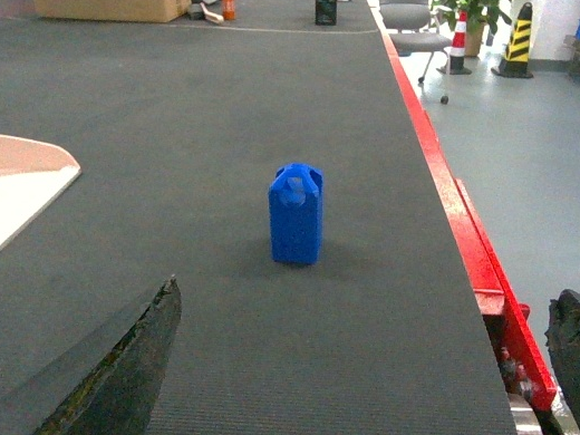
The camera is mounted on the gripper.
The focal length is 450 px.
**Question:** How much further along its pointing direction must the tool tip go to reach the level of the red edge strip at <482, 263> in centimeters? Leave out the unit.
**Answer:** 29.3

**Question:** Side offset from my fingertips to the red edge strip at <482, 263> in centimeters?
**Answer:** right 15.2

